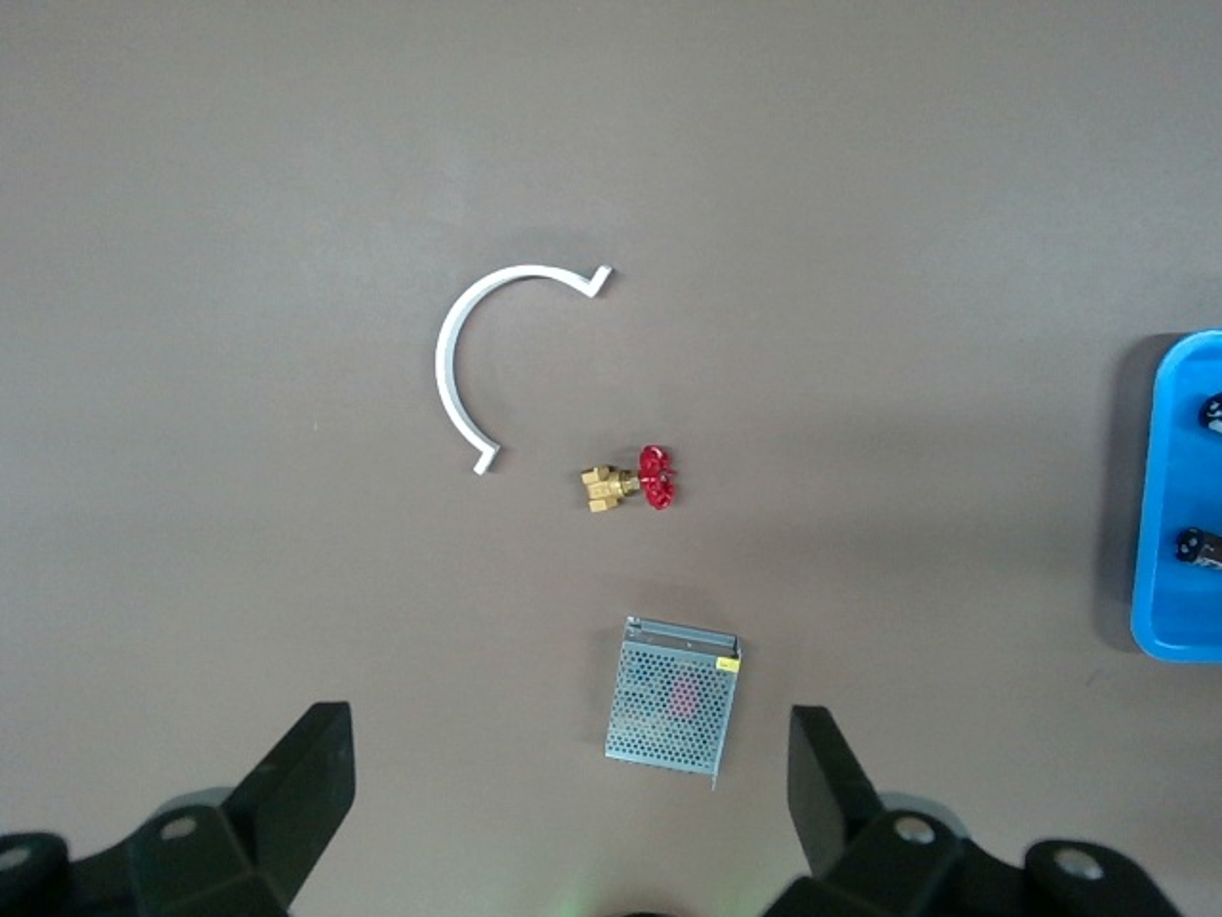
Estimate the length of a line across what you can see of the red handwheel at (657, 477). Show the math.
Real span ≈ 5.0 cm
Edges: (657, 446), (657, 509)
Span in pixels = 509 - 446 = 63 px
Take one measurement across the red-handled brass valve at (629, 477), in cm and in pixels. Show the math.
Real span ≈ 7.4 cm
Edges: (583, 479), (672, 477)
Span in pixels = sqrt((672 - 583)^2 + (479 - 477)^2) = 89 px
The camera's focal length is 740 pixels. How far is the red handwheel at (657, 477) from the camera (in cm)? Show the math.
Depth = focal length * real span / span in pixels = 740 * 5.0 / 63 = 58.7 cm
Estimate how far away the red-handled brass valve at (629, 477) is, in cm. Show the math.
Depth = focal length * real span / span in pixels = 740 * 7.4 / 89 = 61.5 cm
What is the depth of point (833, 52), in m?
0.560
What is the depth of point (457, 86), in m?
0.587
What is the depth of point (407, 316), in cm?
62.3
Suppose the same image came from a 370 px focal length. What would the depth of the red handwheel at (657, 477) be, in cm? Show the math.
Depth = focal length * real span / span in pixels = 370 * 5.0 / 63 = 29.4 cm
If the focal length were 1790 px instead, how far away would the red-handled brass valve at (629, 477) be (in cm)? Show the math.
Depth = focal length * real span / span in pixels = 1790 * 7.4 / 89 = 148.8 cm
